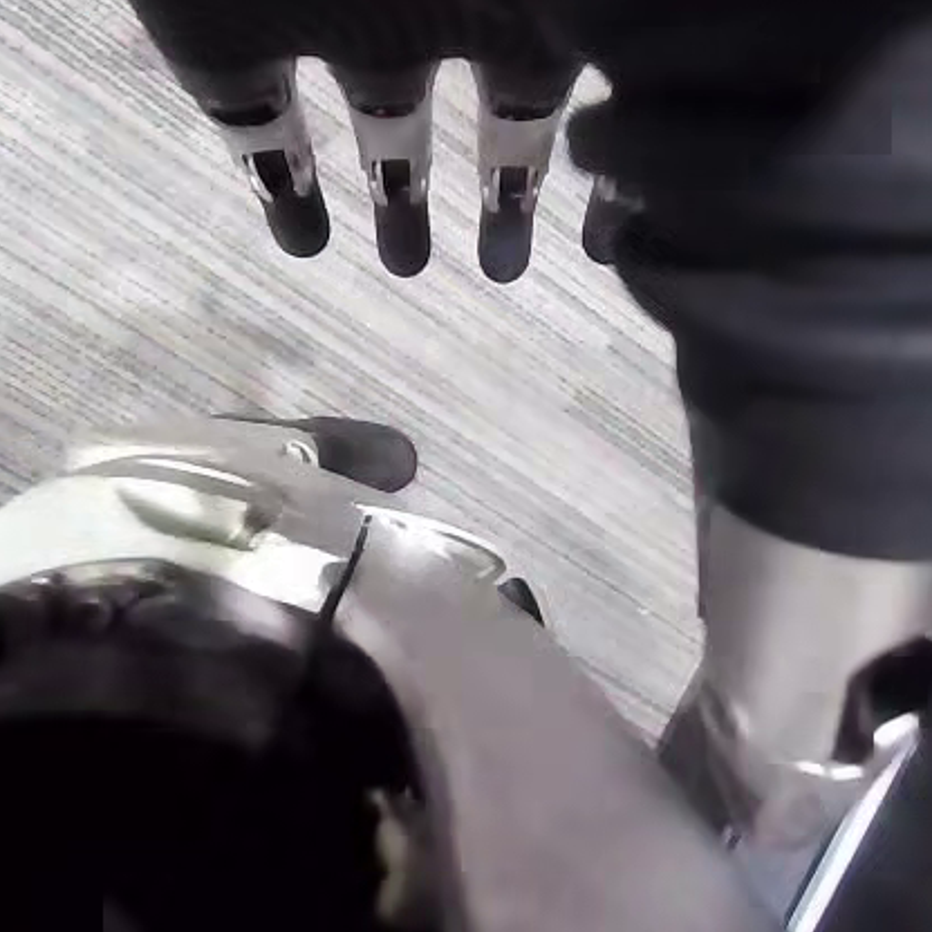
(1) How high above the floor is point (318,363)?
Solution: 0.0 centimetres
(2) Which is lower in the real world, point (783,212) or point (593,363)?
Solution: Point (593,363)
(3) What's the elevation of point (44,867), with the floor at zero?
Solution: 49.6 centimetres
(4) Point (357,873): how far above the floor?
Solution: 50.1 centimetres
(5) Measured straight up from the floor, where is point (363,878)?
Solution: 50.2 centimetres
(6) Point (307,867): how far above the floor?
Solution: 50.0 centimetres
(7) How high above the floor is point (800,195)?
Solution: 55.0 centimetres
